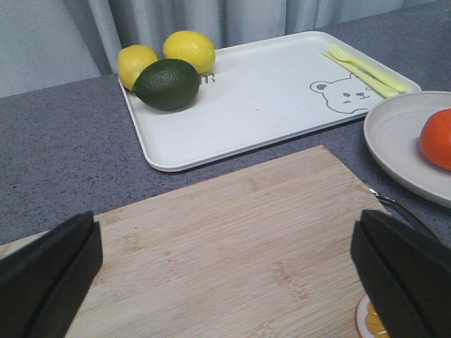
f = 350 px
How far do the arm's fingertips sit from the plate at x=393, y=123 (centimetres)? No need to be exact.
around 38 cm
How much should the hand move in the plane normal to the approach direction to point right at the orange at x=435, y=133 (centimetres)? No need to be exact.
right: 21 cm, down: 3 cm
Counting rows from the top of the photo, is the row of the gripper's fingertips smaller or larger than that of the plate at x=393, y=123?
larger
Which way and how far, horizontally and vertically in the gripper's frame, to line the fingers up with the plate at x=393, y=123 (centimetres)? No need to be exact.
right: 21 cm, down: 4 cm
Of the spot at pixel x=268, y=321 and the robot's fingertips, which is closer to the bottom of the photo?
the spot at pixel x=268, y=321
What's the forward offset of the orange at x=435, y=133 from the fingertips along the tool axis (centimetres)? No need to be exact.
around 24 cm
